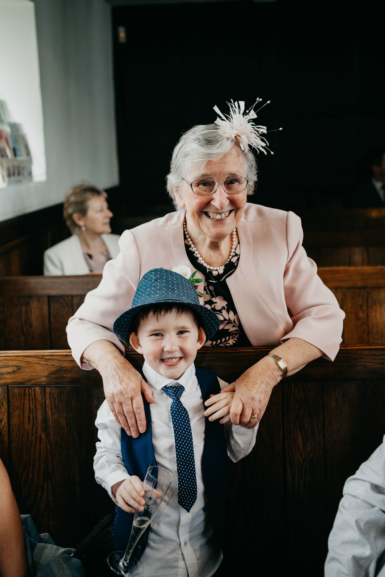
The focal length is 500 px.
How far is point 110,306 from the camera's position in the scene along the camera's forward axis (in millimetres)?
1565

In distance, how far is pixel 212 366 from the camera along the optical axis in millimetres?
1516

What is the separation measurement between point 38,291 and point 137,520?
1.49 m

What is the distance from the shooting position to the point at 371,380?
1494 mm

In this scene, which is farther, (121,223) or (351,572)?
(121,223)

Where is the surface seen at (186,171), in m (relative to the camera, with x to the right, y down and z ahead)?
(-0.02, -0.36, 1.54)

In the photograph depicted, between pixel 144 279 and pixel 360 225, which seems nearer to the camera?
pixel 144 279

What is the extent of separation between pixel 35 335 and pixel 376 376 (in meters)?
1.62

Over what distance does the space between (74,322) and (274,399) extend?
2.17 ft

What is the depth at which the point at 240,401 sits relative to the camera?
131cm

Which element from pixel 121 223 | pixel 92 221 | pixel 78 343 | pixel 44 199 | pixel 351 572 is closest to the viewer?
pixel 351 572

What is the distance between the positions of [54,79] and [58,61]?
0.75 ft

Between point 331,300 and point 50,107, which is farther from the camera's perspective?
point 50,107

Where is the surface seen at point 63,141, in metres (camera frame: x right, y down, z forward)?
(-1.18, -1.35, 4.61)

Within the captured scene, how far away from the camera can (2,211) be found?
10.7ft

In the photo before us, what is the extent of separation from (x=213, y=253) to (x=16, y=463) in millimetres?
895

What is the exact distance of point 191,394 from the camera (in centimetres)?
138

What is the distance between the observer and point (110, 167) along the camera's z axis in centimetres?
645

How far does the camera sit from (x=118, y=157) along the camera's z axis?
6.71 meters

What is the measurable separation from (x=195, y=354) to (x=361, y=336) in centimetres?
138

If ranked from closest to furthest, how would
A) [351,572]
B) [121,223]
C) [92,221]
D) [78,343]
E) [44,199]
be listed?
[351,572] < [78,343] < [92,221] < [44,199] < [121,223]

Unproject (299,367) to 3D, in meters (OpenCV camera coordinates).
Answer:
(0.31, 0.22, 1.43)

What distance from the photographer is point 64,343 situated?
2434mm
